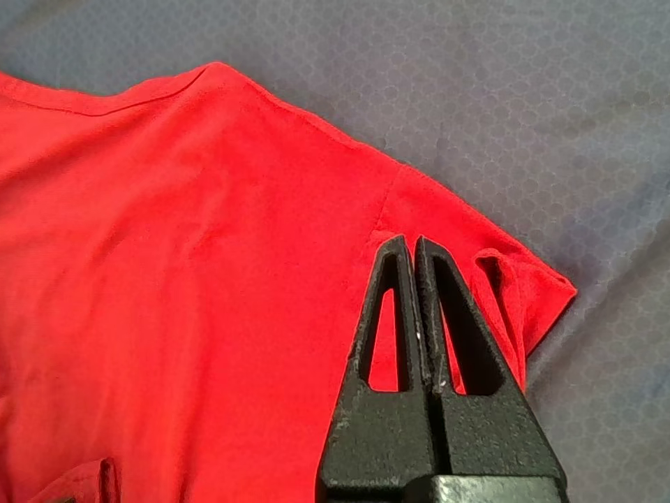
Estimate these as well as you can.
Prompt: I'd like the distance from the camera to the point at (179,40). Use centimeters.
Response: 29.5cm

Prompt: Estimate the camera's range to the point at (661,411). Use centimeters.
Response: 18.4cm

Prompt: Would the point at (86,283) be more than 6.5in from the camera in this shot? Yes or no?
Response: yes

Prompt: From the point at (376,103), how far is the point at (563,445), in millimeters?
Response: 195mm

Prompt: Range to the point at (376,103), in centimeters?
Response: 24.5cm

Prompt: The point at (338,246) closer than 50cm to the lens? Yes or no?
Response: yes

